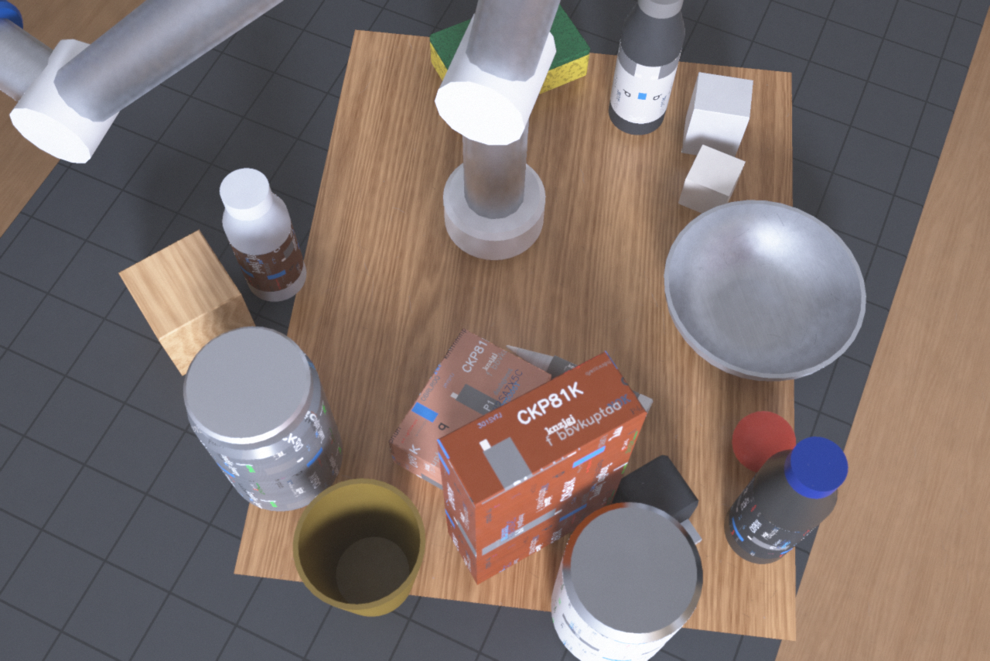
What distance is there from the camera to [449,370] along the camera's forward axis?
66.7cm

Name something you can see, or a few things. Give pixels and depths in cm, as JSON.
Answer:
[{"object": "ball", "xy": [761, 438], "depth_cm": 65.3}, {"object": "block", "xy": [717, 114], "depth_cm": 74.3}]

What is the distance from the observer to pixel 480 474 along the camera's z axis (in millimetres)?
497

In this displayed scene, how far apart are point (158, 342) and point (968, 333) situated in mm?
1484

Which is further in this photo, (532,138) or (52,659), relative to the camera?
(532,138)

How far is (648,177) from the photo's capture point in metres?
0.781

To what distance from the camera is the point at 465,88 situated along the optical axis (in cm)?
58.9

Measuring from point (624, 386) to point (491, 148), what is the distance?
0.203 m

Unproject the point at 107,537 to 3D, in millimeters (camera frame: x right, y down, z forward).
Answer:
(-245, 131, 661)

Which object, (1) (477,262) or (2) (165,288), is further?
(1) (477,262)

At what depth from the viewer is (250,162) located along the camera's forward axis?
78.4 cm

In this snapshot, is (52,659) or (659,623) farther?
(52,659)

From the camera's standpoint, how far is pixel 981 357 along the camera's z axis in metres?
1.760

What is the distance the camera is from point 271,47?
83.1cm

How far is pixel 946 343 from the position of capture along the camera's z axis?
1771 millimetres

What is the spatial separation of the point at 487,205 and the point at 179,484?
0.273m

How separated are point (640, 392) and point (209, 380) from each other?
0.289 m

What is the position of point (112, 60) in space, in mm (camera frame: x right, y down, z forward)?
(-228, -161, 623)
